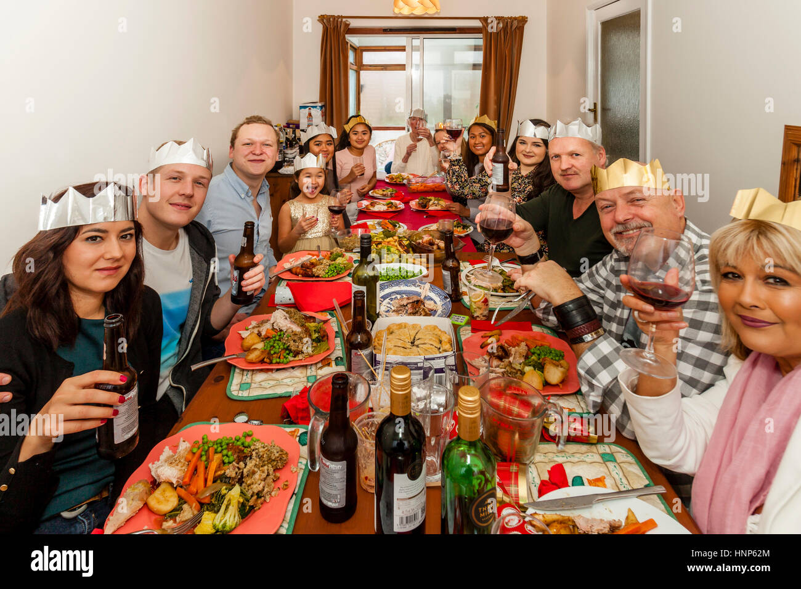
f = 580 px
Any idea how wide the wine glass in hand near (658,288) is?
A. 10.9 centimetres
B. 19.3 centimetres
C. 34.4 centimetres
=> A.
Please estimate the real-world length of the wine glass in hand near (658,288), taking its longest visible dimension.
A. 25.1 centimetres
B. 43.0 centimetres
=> A.
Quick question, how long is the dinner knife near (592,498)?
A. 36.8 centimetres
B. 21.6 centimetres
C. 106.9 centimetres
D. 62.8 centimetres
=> B.
